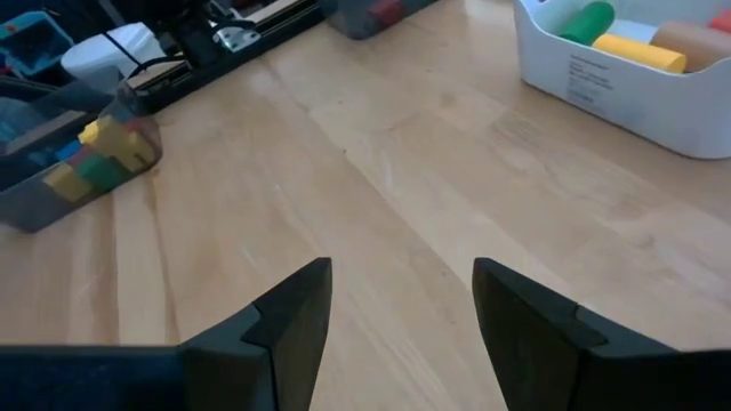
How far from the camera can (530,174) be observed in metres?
0.276

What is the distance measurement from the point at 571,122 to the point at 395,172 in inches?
5.78

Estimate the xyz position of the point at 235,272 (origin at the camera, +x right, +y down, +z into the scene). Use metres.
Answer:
(-0.105, 0.052, 0.298)

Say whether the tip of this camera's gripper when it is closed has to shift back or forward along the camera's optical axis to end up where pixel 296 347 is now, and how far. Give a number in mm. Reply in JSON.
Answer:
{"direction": "back", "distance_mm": 38}

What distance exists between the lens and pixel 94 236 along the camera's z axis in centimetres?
38.4

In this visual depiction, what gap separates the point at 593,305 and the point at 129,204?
1.436ft

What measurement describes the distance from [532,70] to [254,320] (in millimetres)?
334

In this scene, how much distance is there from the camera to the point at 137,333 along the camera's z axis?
28.6 cm

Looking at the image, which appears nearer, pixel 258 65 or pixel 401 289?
pixel 401 289

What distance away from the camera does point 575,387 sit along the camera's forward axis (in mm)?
61

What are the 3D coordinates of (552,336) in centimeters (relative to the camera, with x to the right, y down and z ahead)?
(3.4, 2.3, 6.7)

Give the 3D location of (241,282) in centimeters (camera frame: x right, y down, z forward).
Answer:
(-9.7, 5.8, 28.9)

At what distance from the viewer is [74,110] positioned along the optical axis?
1.578 ft

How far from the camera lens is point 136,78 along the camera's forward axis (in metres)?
0.630

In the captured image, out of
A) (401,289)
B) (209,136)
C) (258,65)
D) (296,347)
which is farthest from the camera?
(258,65)

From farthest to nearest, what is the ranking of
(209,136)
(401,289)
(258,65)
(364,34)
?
(258,65), (364,34), (209,136), (401,289)

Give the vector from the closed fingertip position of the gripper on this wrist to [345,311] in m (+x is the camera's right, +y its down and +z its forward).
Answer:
(-0.025, 0.050, 0.138)

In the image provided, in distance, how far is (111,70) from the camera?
0.475 metres

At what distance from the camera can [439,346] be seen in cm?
21.6

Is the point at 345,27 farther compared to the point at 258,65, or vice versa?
the point at 258,65

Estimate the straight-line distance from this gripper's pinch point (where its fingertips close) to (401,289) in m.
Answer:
0.142

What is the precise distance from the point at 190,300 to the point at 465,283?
0.212 m

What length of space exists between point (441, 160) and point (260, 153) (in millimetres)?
194

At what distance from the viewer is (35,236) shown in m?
0.416

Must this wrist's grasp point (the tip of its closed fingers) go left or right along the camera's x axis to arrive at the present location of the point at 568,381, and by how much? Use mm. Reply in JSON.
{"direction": "right", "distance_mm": 24}

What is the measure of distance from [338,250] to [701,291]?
0.217 metres

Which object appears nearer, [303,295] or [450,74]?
[303,295]
